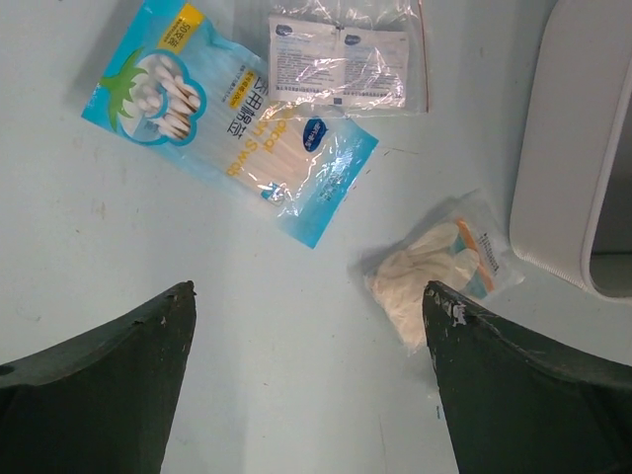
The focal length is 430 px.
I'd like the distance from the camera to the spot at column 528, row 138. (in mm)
333 millimetres
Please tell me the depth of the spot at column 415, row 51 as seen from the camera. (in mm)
298 millimetres
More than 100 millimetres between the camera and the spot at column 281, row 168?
yes
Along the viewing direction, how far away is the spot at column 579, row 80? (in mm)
287 millimetres
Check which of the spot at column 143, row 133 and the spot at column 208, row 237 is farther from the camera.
the spot at column 208, row 237
